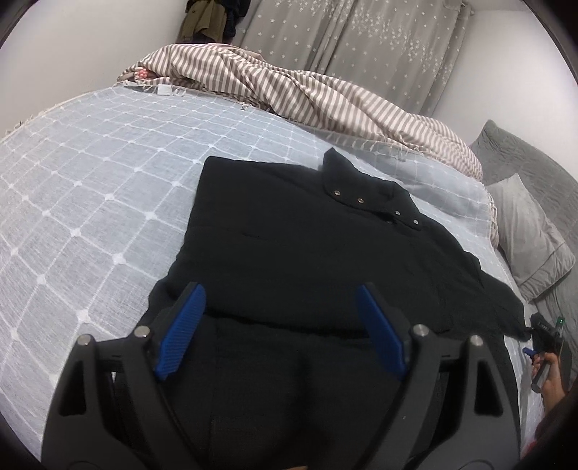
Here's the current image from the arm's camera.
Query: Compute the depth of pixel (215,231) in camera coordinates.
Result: I'd say 19.8 centimetres.
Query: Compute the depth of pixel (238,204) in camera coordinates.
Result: I'd say 23.8 centimetres.
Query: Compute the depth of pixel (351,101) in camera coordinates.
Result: I'd say 60.0 centimetres.
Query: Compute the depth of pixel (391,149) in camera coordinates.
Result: I'd say 58.4 centimetres.
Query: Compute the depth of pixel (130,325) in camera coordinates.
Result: I'd say 13.4 centimetres.
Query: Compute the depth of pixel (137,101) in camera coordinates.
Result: I'd say 45.2 centimetres.
